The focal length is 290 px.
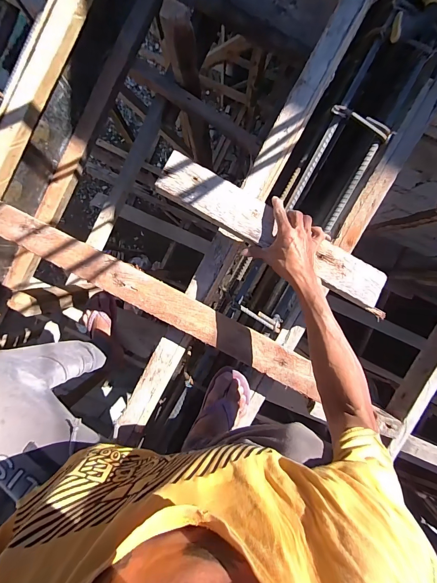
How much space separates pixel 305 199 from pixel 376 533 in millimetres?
940

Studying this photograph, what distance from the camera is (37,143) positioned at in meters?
0.752

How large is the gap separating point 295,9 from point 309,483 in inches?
42.68

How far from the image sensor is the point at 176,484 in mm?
263

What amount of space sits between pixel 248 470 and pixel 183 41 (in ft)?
3.087

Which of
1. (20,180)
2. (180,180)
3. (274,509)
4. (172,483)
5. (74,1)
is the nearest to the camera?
(274,509)

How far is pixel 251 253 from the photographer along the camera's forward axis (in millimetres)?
556

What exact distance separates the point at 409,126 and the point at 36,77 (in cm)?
80.9

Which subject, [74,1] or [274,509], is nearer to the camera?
[274,509]

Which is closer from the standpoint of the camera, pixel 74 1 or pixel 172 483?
pixel 172 483

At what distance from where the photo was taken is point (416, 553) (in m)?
0.209

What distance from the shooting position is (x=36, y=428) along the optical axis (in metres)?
0.492

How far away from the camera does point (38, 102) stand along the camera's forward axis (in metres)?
0.635

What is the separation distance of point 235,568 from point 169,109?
3.884 feet

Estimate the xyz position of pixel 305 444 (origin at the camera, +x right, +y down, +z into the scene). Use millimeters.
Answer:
(94, 166, 316)

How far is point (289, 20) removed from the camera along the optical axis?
833mm

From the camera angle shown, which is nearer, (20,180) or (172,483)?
(172,483)

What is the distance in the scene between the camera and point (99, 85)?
2.823ft

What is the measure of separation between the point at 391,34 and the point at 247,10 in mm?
513

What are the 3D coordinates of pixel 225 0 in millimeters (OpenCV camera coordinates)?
(20, -868, 869)

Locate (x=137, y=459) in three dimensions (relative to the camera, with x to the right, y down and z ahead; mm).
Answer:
(-105, 218, 376)

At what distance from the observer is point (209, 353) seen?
97.5 centimetres

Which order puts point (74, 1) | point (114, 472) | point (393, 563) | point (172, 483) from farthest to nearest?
point (74, 1) → point (114, 472) → point (172, 483) → point (393, 563)
